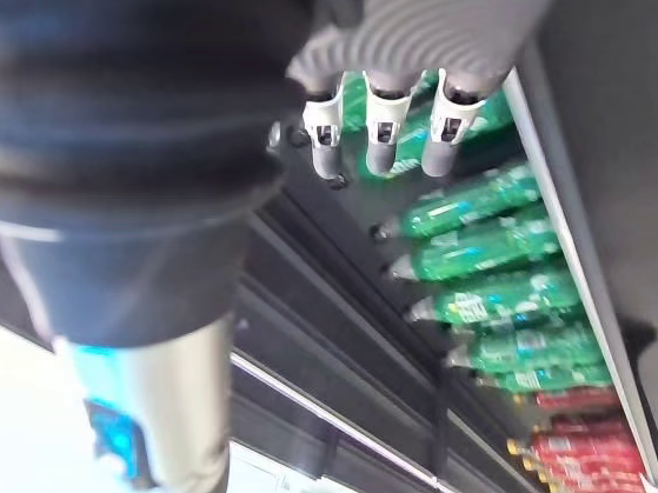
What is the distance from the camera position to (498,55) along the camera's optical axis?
0.300 feet

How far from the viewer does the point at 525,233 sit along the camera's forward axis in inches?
17.12

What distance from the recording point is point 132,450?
0.078 m

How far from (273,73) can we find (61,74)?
0.027 metres

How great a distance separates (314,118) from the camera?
6.35 inches

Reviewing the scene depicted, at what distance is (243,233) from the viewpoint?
0.069m

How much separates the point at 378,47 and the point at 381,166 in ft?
0.413

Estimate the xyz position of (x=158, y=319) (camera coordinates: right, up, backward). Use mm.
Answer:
(-32, -14, -66)

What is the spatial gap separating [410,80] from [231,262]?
0.111 metres

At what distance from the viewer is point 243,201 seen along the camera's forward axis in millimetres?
61

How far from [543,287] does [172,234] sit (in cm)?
51.3

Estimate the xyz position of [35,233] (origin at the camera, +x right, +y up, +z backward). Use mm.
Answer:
(-44, 2, -53)

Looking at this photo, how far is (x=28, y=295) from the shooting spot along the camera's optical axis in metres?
0.066

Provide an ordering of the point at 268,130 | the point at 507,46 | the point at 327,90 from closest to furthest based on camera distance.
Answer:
1. the point at 268,130
2. the point at 507,46
3. the point at 327,90

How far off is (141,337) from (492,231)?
0.463 meters

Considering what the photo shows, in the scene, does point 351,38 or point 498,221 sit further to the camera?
point 498,221

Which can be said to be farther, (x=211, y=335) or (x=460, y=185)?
(x=460, y=185)

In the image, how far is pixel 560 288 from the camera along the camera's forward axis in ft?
1.505

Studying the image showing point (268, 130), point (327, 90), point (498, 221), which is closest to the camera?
point (268, 130)

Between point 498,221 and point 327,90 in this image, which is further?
point 498,221

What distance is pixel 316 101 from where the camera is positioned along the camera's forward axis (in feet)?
0.474

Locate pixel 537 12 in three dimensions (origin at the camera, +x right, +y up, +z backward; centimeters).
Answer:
(4.6, 5.2, -7.9)
